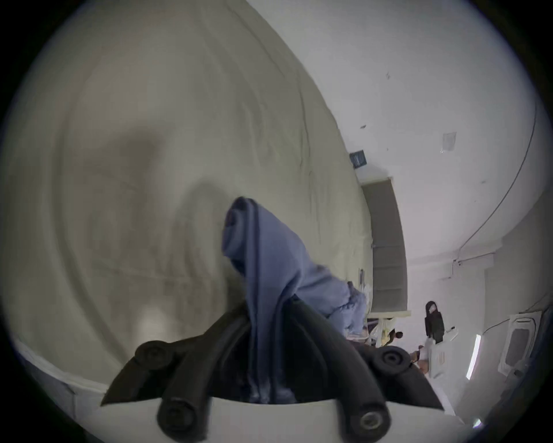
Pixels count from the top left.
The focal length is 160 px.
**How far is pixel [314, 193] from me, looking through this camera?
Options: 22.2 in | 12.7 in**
12.7 in

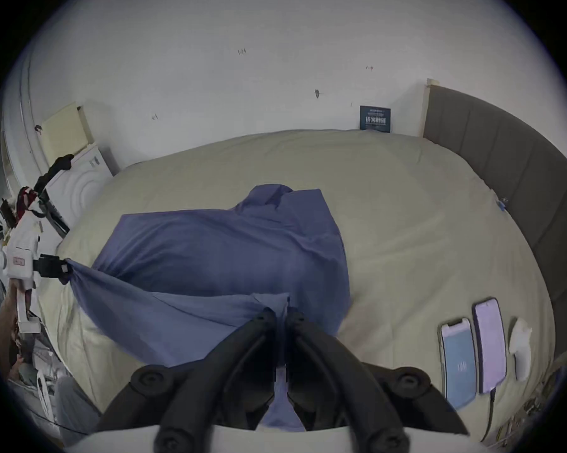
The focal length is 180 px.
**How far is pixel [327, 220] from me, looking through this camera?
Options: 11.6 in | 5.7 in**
11.6 in

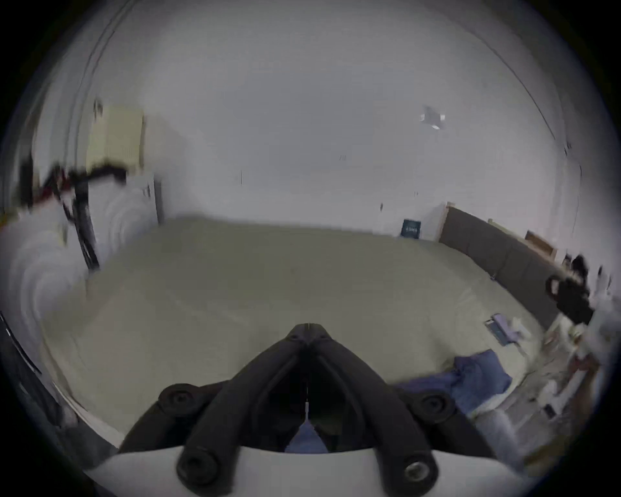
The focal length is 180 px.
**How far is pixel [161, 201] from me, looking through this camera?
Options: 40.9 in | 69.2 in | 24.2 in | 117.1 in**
40.9 in

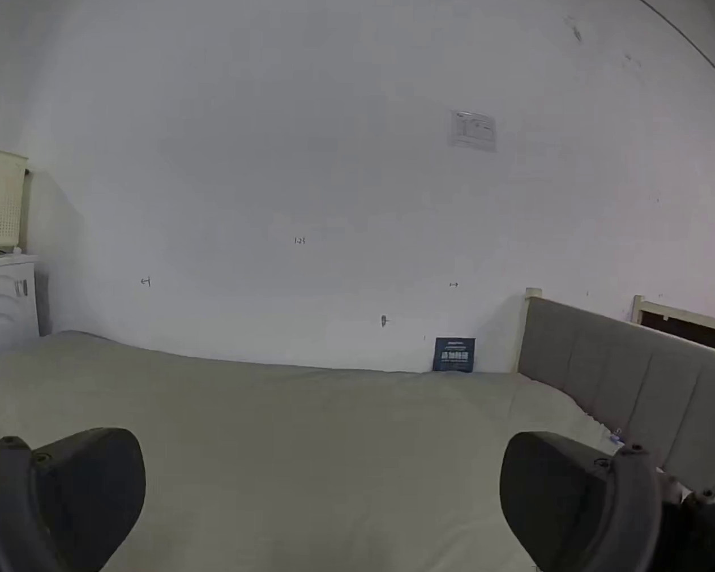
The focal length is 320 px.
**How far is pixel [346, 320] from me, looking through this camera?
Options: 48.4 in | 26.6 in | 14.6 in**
48.4 in

